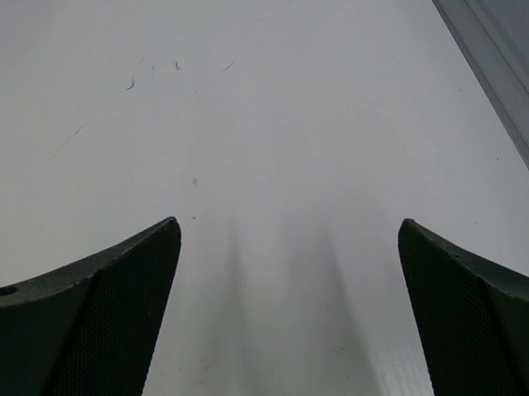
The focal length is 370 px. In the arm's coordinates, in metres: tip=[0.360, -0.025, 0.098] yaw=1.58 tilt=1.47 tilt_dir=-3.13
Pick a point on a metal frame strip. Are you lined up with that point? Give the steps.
Metal frame strip: pixel (519, 102)
Where the gripper would land if lowered vertically: (293, 297)
Error right in the image: about 0.203 m
Error up in the image: about 0.178 m
Image right, in the arm's axes = (cos(yaw), sin(yaw)) = (cos(1.58), sin(1.58)) = (-0.009, 1.000)
Image up, in the arm's axes = (-sin(yaw), cos(yaw)) = (-1.000, -0.009)
Move = error right * image right + error up * image up = 0.203 * (-0.009, 1.000) + 0.178 * (-1.000, -0.009) = (-0.180, 0.201) m
Target = tip + move = (0.360, -0.025) + (-0.180, 0.201) = (0.180, 0.176) m
Distance to move = sqrt((-0.180)^2 + 0.201^2) = 0.270 m
Lined up (within 0.02 m)? 0.270 >= 0.02, so no
